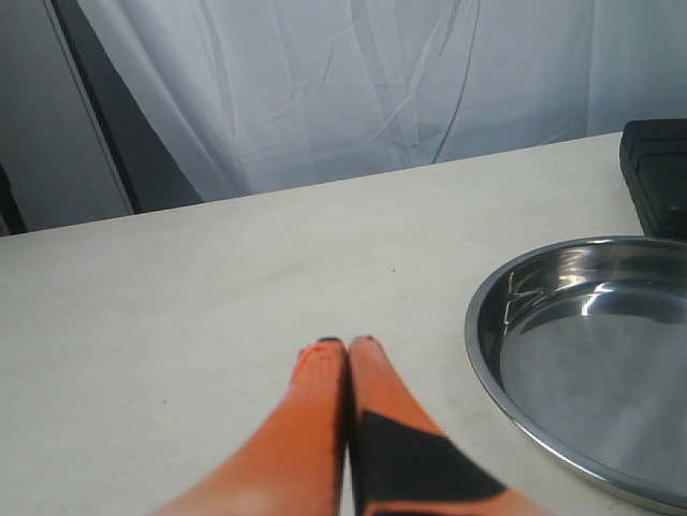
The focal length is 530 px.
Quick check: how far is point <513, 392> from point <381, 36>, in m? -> 0.512 meters.
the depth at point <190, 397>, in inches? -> 15.6 inches.
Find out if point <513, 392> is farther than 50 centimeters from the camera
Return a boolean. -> False
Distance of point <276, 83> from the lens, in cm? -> 73.0 centimeters.
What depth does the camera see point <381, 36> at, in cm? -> 70.3 centimeters.
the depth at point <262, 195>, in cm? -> 71.4 centimeters.
